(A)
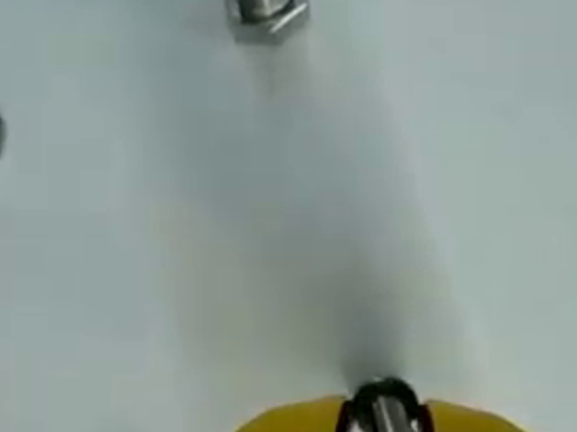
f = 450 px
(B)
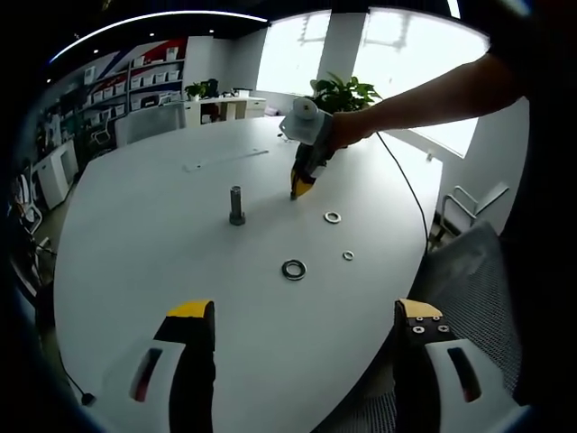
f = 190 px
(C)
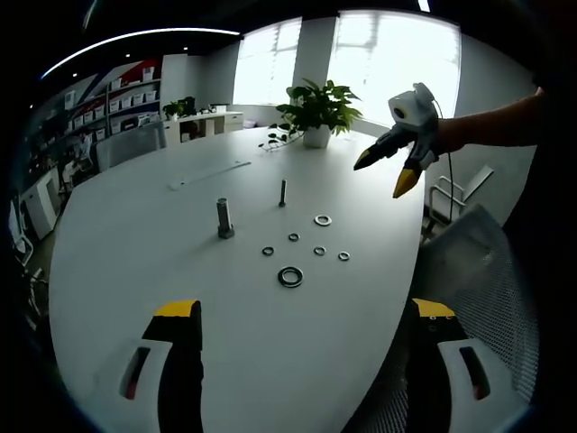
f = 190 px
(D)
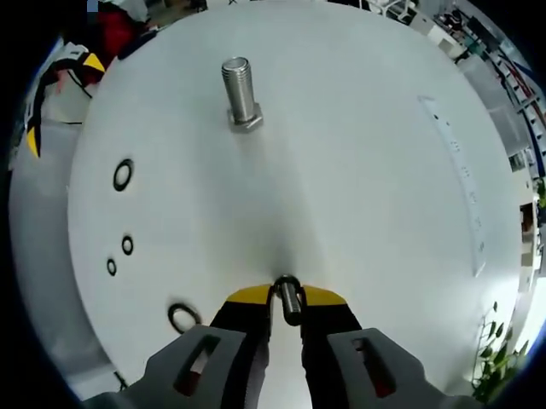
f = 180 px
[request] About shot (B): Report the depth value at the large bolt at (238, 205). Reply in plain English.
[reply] Estimated at 31.1 cm.
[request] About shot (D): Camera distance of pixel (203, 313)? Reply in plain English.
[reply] Pixel (203, 313) sits about 12.2 cm away.
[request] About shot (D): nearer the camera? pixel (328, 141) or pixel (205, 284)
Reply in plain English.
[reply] It's pixel (205, 284).
